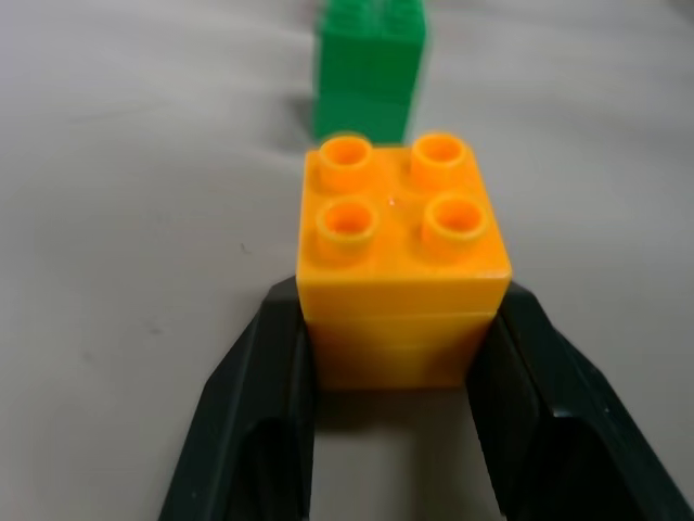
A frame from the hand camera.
### distance camera the surface at 130,370
[A] 2cm
[B] 9cm
[C] 20cm
[D] 4cm
B

### Estimate, in the real 3D scene, the distance from the surface at 226,143 to the surface at 333,84.
[A] 7cm
[B] 2cm
[C] 4cm
[D] 1cm
C

### Is the surface at 333,84 farther from the camera than the surface at 341,332, or is it the other way around?
[A] the surface at 333,84
[B] the surface at 341,332
A

### What's the as-the-crow-flies distance from the surface at 341,332 to the surface at 286,345, in cm? Round it.
1cm

### Which object, the surface at 286,345 or the surface at 226,143, has more distance to the camera?
[A] the surface at 286,345
[B] the surface at 226,143
B

### At what distance from the camera does the surface at 132,303 appear?
[A] 19cm
[B] 10cm
B

### Determine the distance from the surface at 130,370 to the surface at 132,303. I need it in cm. Round it.
2cm

